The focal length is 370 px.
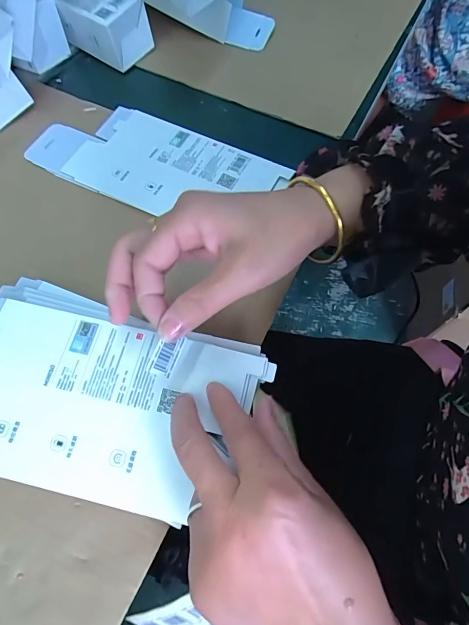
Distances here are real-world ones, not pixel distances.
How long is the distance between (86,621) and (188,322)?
0.21 meters

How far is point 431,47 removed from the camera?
888 millimetres

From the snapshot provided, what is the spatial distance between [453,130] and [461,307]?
652 millimetres

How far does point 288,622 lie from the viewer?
0.17 metres

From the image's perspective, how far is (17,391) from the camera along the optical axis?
26.3cm

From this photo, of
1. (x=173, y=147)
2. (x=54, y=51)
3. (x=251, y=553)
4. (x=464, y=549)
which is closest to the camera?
(x=251, y=553)

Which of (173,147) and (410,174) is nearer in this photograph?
(410,174)

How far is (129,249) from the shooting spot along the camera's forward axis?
0.806ft

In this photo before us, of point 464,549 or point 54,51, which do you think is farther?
point 54,51

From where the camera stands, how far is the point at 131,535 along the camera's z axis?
10.41 inches

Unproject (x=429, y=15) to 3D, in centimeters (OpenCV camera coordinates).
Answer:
(45.5, -69.2, 86.1)

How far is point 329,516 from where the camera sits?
0.19 metres

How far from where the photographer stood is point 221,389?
0.25 meters

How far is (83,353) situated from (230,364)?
10.9 cm

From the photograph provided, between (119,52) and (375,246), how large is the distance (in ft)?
1.38

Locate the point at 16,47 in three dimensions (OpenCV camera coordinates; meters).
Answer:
(-0.243, -0.295, 0.411)

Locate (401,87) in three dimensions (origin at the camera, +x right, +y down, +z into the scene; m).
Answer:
(0.452, -0.611, 1.003)

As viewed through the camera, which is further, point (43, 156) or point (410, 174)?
point (43, 156)

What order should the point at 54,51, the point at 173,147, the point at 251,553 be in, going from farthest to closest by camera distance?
the point at 54,51 > the point at 173,147 > the point at 251,553

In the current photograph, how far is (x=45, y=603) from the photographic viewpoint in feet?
0.80

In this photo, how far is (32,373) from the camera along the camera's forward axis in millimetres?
267

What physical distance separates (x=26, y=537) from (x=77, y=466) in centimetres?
7.2

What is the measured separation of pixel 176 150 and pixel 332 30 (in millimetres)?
520
